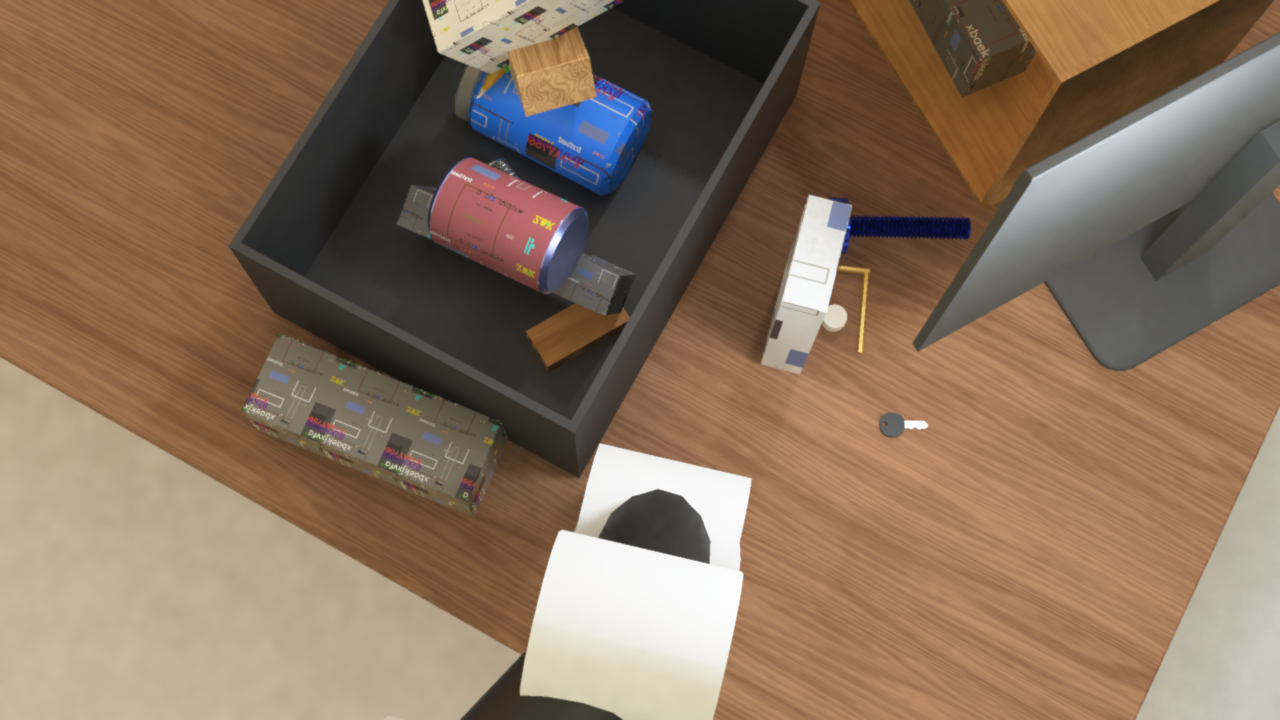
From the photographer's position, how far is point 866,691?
1304 mm

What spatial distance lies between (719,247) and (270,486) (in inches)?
17.05

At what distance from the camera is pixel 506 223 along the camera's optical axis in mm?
1242

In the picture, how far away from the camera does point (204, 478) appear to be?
2.002m

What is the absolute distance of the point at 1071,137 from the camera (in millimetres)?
1341

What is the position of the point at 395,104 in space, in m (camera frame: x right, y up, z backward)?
(-0.211, 0.220, -1.387)

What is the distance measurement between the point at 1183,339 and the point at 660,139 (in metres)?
0.485

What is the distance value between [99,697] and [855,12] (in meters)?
1.202

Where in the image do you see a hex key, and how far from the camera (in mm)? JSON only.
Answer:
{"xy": [863, 301], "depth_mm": 1388}

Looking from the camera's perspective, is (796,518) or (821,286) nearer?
(821,286)

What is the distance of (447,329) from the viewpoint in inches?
54.21

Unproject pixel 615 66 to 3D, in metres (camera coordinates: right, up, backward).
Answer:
(-0.022, 0.263, -1.445)

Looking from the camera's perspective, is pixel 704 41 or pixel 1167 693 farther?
pixel 1167 693

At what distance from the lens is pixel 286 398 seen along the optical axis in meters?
1.288

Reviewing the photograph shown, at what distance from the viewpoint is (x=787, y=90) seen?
136.4 cm

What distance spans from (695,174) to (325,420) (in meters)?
0.391

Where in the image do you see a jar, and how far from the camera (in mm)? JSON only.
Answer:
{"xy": [564, 133], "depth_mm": 1340}

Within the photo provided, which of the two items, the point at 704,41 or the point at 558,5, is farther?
the point at 704,41

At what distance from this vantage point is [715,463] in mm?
1352
